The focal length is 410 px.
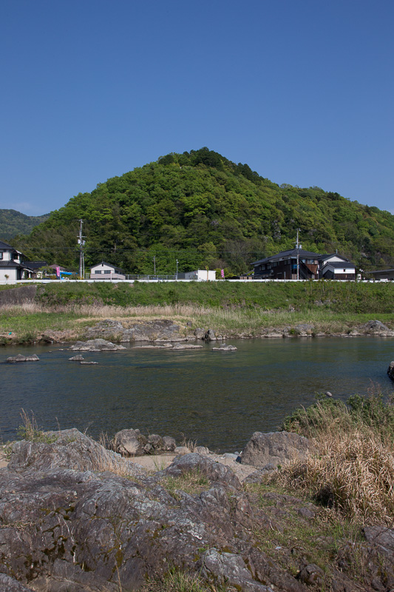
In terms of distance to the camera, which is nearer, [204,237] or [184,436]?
[184,436]

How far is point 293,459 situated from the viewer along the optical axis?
5.66 m

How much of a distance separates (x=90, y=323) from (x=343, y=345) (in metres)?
18.1

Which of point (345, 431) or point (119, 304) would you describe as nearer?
point (345, 431)

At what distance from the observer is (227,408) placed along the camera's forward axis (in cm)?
1215

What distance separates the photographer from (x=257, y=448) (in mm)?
7445

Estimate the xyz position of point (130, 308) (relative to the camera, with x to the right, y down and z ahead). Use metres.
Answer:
(-5.89, 1.15, 36.38)

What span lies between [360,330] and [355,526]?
32645mm

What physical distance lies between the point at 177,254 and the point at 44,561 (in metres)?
73.1

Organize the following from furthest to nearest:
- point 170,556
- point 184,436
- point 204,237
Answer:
point 204,237, point 184,436, point 170,556

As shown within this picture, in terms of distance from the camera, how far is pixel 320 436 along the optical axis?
665 cm

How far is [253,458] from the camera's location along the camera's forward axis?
24.1ft

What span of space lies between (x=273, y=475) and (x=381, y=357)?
17944 mm

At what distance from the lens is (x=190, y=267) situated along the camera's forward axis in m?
74.4

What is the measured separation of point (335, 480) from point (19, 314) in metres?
34.2

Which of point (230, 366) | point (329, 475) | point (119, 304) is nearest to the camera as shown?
point (329, 475)

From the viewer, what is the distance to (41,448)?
586cm

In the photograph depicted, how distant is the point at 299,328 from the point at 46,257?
56897mm

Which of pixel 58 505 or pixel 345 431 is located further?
pixel 345 431

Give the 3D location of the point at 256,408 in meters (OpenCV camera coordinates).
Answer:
(1.75, 3.30, 12.02)

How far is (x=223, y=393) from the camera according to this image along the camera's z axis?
1409 cm

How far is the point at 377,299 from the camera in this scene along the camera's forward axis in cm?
4781

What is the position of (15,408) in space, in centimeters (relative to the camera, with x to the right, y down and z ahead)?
(-540, 335, 1219)
